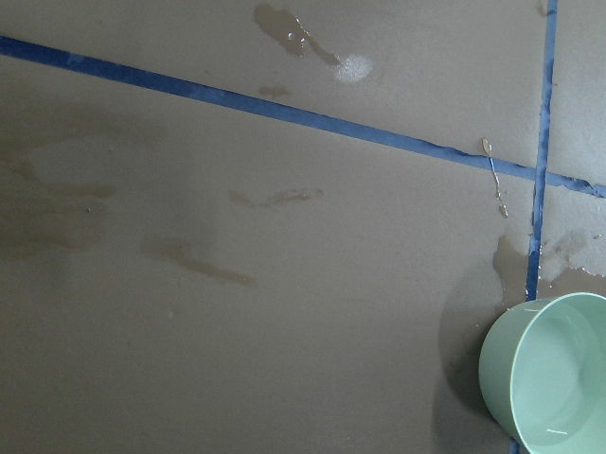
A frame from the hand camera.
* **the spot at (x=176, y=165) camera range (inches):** 10.2
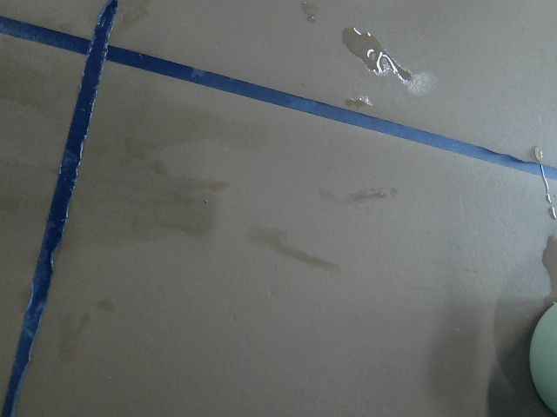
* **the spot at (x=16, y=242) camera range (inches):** 9.2
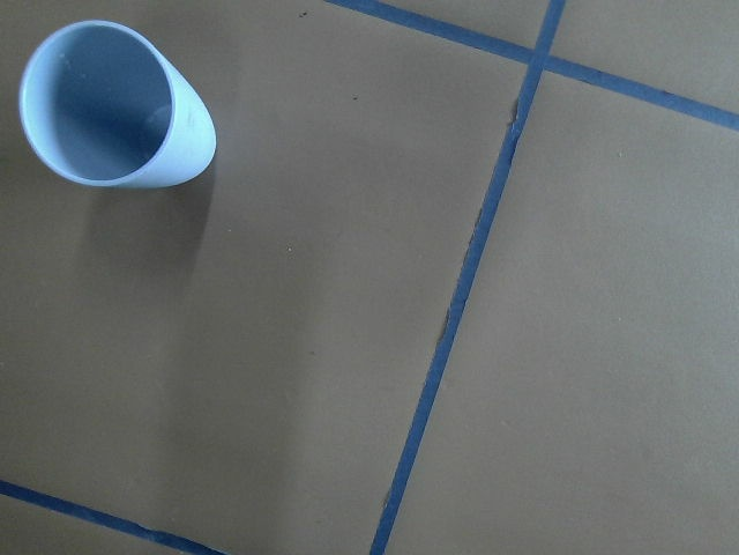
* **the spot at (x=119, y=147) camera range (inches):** 13.3
